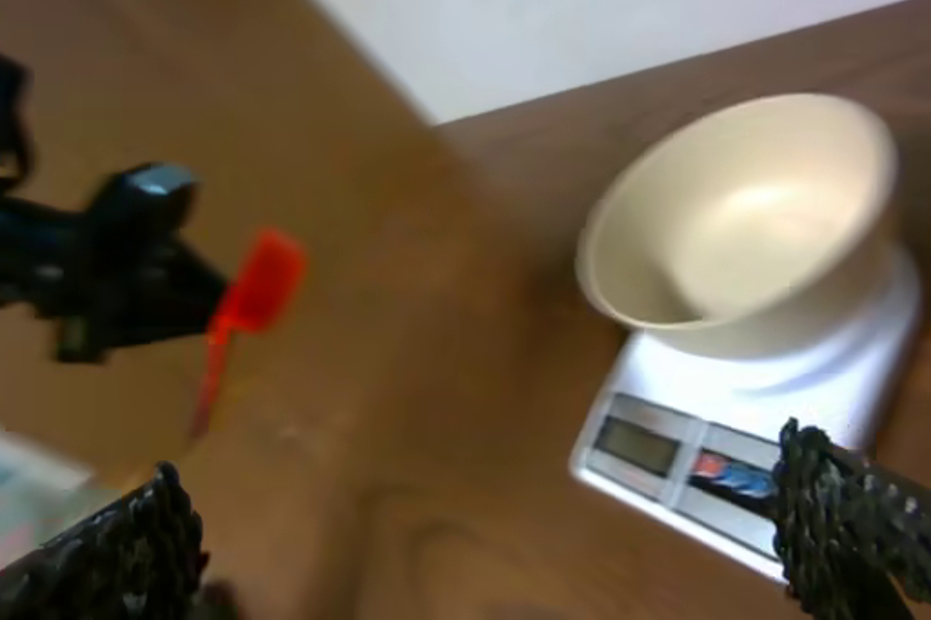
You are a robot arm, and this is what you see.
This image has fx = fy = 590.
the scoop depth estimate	32 cm
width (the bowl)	17 cm
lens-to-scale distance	35 cm
